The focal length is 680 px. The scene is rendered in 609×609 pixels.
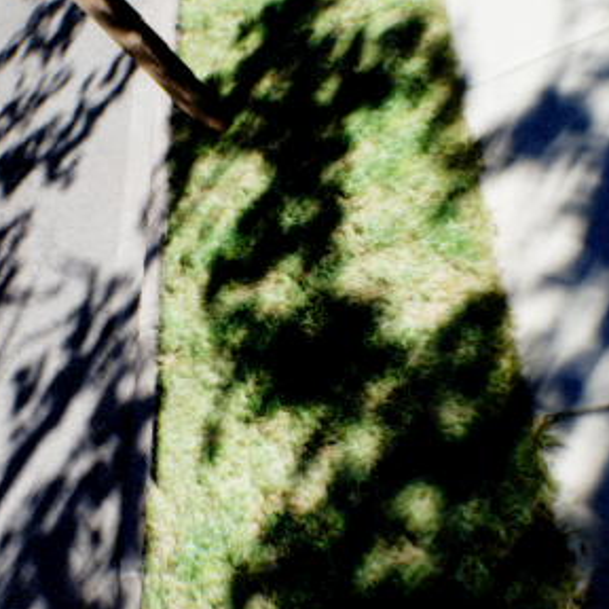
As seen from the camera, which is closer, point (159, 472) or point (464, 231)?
point (464, 231)

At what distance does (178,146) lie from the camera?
456 centimetres

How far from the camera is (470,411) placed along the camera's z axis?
284 centimetres

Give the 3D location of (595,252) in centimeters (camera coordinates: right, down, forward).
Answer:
(116, -21, 288)

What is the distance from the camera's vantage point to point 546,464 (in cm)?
263

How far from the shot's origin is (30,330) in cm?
474

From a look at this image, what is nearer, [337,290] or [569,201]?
[569,201]

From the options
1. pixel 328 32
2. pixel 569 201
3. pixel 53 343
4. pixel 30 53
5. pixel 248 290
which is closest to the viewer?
pixel 569 201

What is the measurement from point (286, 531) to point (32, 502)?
190cm

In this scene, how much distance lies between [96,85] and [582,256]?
4397mm

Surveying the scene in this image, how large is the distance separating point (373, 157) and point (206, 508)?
2008 mm

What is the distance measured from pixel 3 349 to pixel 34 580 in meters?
1.78

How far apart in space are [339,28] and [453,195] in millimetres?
1576

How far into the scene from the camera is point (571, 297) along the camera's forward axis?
9.34ft

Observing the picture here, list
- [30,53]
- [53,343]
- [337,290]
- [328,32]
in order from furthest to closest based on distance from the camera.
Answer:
[30,53] → [53,343] → [328,32] → [337,290]

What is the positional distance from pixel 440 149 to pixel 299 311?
108cm

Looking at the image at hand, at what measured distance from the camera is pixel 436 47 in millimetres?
3764

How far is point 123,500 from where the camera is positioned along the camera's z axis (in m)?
3.69

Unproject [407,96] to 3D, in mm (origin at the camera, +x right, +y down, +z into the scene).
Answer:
(534, -1121, 3725)

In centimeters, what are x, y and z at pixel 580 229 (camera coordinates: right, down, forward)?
(113, -31, 295)

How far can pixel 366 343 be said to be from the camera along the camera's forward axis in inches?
126

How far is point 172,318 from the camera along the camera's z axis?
3.91m

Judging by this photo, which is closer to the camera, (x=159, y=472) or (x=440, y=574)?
(x=440, y=574)
